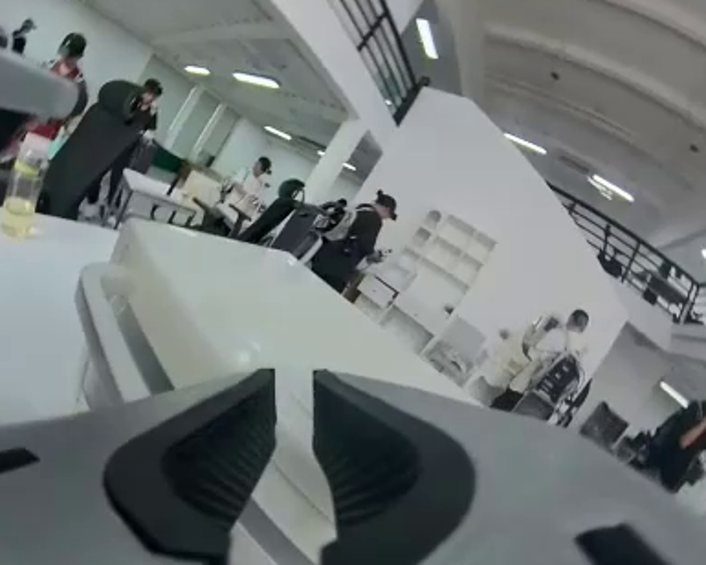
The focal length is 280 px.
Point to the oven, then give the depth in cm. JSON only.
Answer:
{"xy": [198, 299], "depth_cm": 16.4}

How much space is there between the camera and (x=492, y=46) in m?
4.510

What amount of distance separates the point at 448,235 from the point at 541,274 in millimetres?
1238

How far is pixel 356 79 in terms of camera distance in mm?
2700

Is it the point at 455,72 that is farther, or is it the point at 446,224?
the point at 455,72

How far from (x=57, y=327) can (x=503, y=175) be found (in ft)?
13.636

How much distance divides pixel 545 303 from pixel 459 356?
121.4cm

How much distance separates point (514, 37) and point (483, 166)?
3.597m

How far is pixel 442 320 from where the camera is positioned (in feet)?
11.477

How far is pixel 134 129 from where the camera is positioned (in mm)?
744

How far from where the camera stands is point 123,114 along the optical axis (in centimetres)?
67.8

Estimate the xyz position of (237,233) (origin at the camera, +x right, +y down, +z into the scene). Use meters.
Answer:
(-0.944, -0.388, 2.102)

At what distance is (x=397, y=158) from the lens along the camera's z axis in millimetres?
3944

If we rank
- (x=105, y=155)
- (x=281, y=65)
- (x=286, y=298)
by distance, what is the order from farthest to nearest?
(x=281, y=65) > (x=105, y=155) > (x=286, y=298)

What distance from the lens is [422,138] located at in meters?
3.798

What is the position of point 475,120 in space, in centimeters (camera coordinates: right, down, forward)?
(186.2, -222.5, 349.7)

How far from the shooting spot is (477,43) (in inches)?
171.77

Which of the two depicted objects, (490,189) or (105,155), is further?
(490,189)
